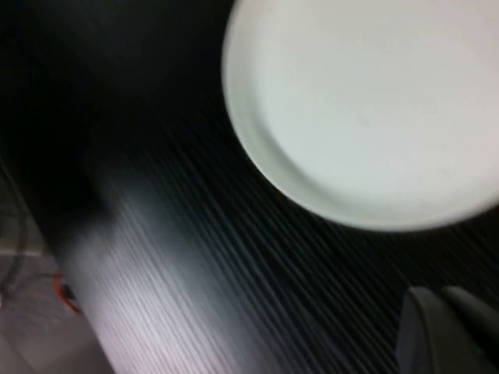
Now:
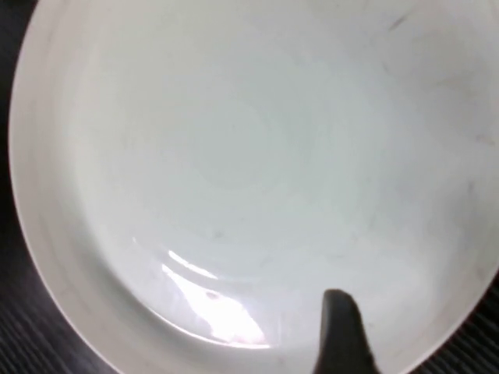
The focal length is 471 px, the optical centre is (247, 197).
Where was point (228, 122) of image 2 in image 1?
[381, 64]
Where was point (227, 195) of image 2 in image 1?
[367, 110]
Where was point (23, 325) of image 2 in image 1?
[177, 175]
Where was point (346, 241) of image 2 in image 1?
[446, 150]
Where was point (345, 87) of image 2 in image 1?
[468, 57]
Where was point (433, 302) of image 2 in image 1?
[494, 194]
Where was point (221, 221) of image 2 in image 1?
[359, 126]
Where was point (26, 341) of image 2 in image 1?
[177, 187]
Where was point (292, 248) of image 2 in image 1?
[407, 150]
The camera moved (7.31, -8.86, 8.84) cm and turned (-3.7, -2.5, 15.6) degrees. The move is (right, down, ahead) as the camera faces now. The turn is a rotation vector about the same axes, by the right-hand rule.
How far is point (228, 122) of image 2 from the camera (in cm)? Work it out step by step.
Same point in image 1: (381, 64)
Lens distortion: small
With the camera's turn undone = (381, 64) rotated by (3.7, 2.5, -15.6) degrees = (360, -6)
Disparity in x = 360 − 228 = 132 px
Pixels from centre = 360 − 247 = 113 px
Depth = (focal length × move right − pixels from centre × move ahead) / disparity = (471 × 7.31 − 113 × 8.84) / 132 = (3443.01 − 998.92) / 132 = 2444.09 / 132 = 18.5 cm
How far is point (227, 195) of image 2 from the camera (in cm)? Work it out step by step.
Same point in image 1: (367, 110)
Lens distortion: small
With the camera's turn undone = (367, 110) rotated by (3.7, 2.5, -15.6) degrees = (358, 44)
Disparity in y = 44 − 195 = -151 px
Pixels from centre = 44 − 197 = -153 px
Depth = (focal length × move down − pixels from centre × move ahead) / disparity = (471 × (-8.86) − (-153) × 8.84) / (-151) = (-4173.06 − (-1352.52)) / (-151) = -2820.54 / (-151) = 18.7 cm
